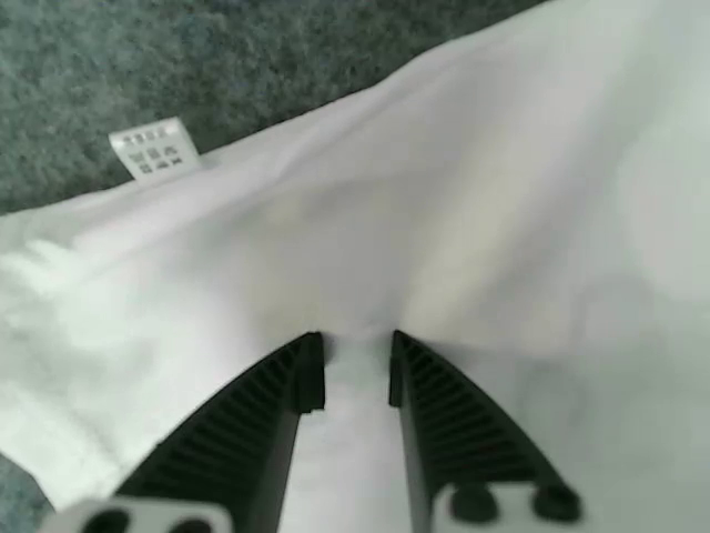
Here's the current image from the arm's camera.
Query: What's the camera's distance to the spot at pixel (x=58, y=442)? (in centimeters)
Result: 15.0
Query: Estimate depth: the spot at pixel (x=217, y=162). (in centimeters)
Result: 13.9
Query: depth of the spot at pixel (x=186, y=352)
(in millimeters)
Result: 149
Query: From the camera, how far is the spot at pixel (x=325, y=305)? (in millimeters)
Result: 148
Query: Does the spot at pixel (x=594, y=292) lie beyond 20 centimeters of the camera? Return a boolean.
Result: false
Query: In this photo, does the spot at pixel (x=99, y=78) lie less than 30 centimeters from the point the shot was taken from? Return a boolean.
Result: true
